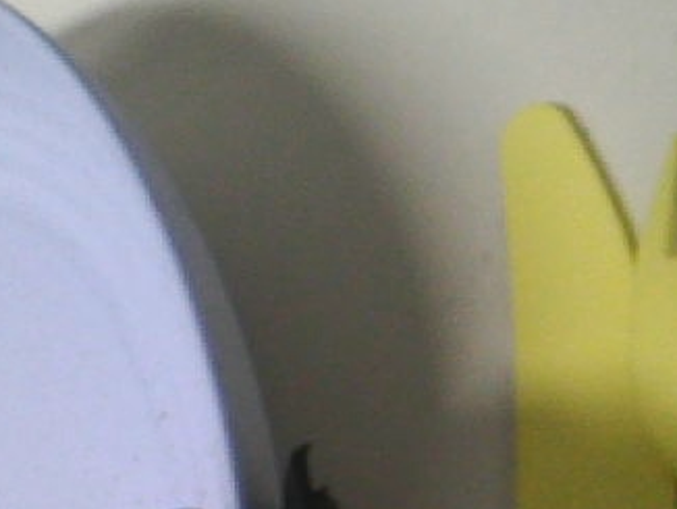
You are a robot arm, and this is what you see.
Prompt: depth of the spot at column 651, row 408
Response: 13.8 cm

Prompt: Depth of the spot at column 335, row 262 from the viewer?
Response: 17.9 cm

Prompt: Compute the depth of the spot at column 503, row 84 in camera coordinates.
Response: 17.1 cm

Prompt: If you measured from the camera, would the spot at column 206, row 485 or the spot at column 644, row 165 be closer?
Response: The spot at column 206, row 485

Prompt: Find the depth of the spot at column 412, row 439.
Response: 16.1 cm

Prompt: Tell me the distance between the camera and the spot at column 495, row 34.
Response: 17.5 cm

